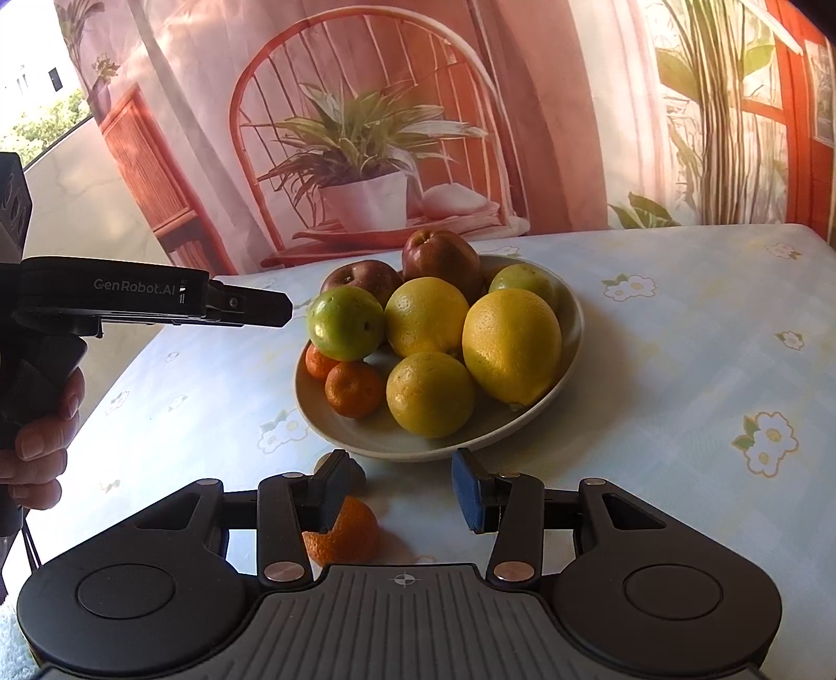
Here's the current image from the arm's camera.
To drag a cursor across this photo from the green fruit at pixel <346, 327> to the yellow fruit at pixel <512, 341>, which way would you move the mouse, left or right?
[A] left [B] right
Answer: [B] right
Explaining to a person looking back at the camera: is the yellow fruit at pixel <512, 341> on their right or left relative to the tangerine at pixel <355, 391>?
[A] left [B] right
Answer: [A] left
